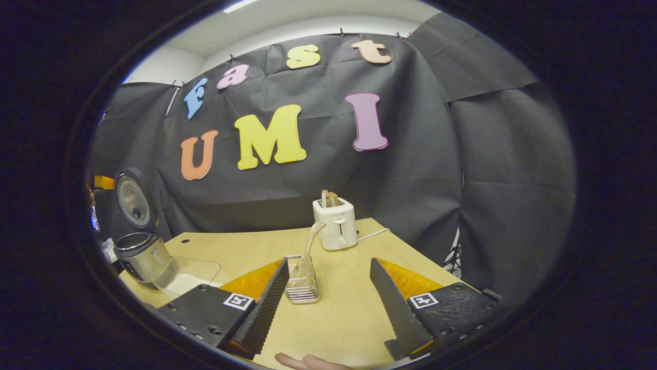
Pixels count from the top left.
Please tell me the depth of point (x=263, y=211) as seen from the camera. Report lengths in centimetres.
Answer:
That's 76.1 cm.
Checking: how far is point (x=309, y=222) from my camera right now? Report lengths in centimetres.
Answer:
The depth is 77.2 cm.
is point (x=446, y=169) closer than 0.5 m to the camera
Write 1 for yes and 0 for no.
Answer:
0
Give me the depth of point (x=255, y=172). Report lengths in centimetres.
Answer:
I'd say 73.0 cm.
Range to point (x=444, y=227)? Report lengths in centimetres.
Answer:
Its depth is about 69.1 cm.
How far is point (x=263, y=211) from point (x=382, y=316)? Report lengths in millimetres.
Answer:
Somewhere around 694 mm.
